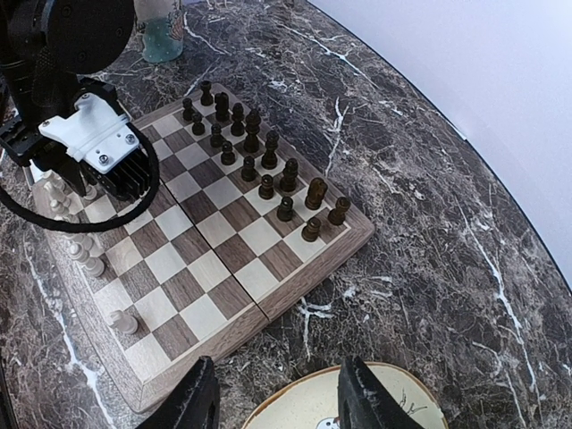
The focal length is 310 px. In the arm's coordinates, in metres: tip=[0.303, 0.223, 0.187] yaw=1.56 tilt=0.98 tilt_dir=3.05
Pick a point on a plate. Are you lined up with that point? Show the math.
Plate: at (286, 411)
Spot straight below the gripper: (255, 375)
Offset right in the picture ≈ 0.025 m
Offset up in the picture ≈ -0.031 m
Picture right, in the arm's axes = (cos(yaw), sin(yaw)) = (cos(1.56), sin(1.56)) = (0.011, 1.000)
Picture up, in the arm's axes = (-sin(yaw), cos(yaw)) = (-1.000, 0.011)
Move = offset right × picture right + offset up × picture up = 0.025 × (0.011, 1.000) + (-0.031) × (-1.000, 0.011) = (0.031, 0.025) m
Goal = tip + move = (0.303, 0.223) + (0.031, 0.025) = (0.334, 0.248) m
Length of the move = √(0.031² + 0.025²) = 0.040 m
Lined up (within 0.02 m)? 0.040 ≥ 0.02, so no
